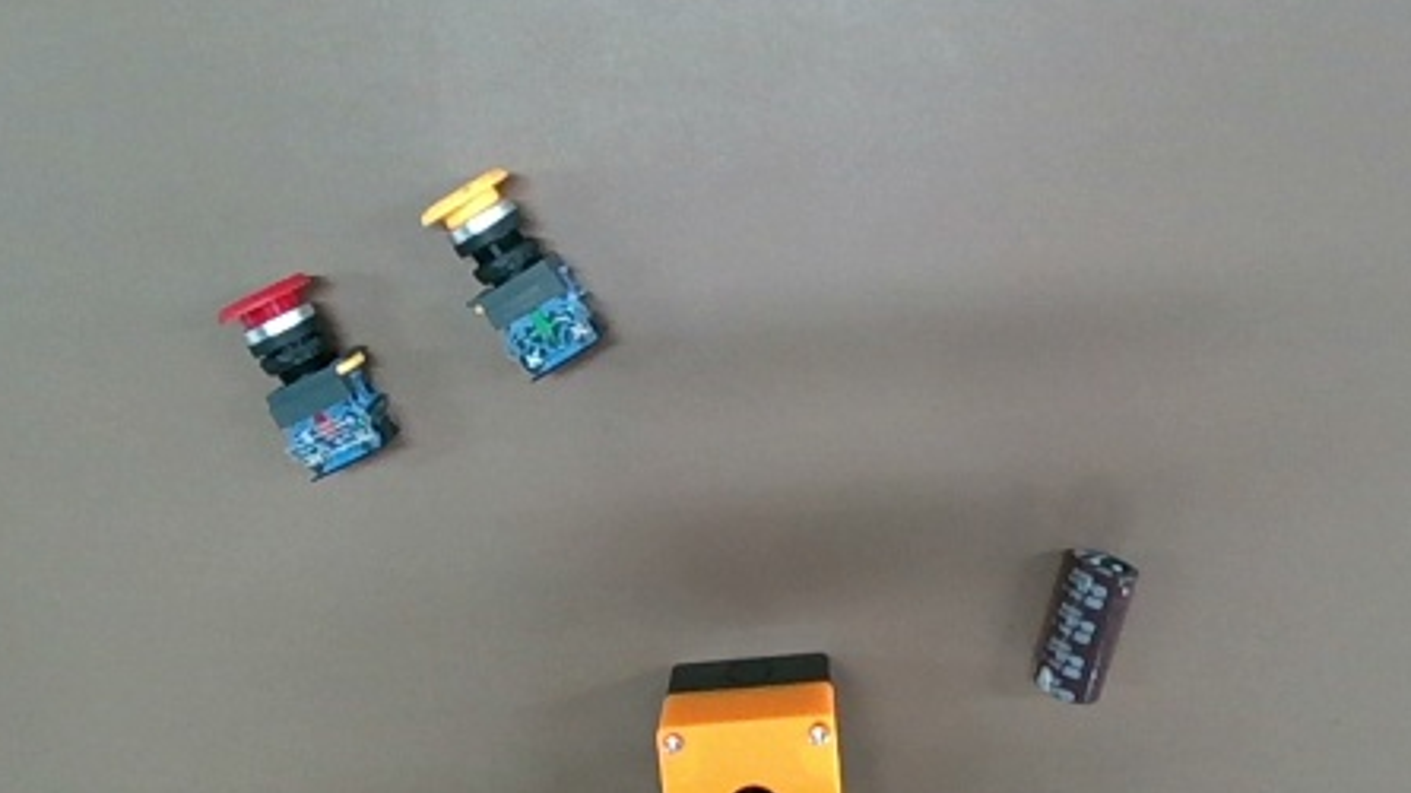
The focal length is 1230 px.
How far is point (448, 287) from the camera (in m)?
0.509
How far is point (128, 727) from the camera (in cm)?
54.7
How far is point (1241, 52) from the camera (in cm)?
49.8
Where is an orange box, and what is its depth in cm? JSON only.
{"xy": [746, 727], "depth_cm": 48.9}
